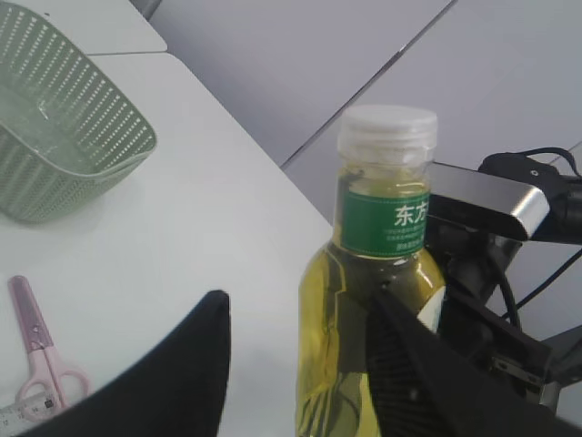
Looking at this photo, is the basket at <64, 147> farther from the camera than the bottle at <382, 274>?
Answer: yes
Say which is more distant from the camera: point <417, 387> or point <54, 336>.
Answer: point <54, 336>
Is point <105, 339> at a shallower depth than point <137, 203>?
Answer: yes
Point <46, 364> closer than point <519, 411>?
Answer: no
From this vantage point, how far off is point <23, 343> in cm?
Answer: 35.1
